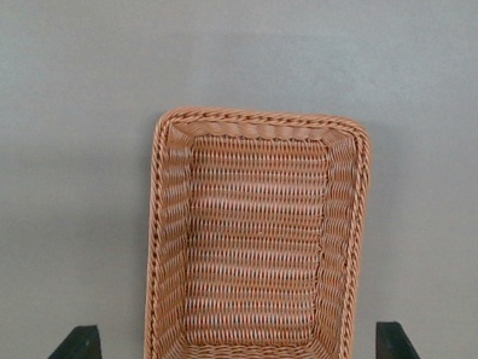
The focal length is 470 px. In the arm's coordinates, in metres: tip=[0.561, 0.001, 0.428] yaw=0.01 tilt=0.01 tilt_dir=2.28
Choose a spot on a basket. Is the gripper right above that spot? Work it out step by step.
Basket: pixel (260, 192)
Where the gripper would land: (260, 173)
Gap right in the picture: about -0.001 m
Gap up in the picture: about -0.024 m
Picture right, in the arm's axes = (cos(yaw), sin(yaw)) = (cos(0.01), sin(0.01)) = (1.000, 0.010)
Picture up, in the arm's axes = (-sin(yaw), cos(yaw)) = (-0.010, 1.000)
Move = gap right * picture right + gap up * picture up = -0.001 * (1.000, 0.010) + (-0.024) * (-0.010, 1.000) = (-0.001, -0.024) m
New position = tip + move = (0.561, 0.001) + (-0.001, -0.024) = (0.560, -0.023) m
Length of the move = sqrt((-0.001)^2 + (-0.024)^2) = 0.024 m
Lined up (within 0.02 m)? 0.024 >= 0.02, so no
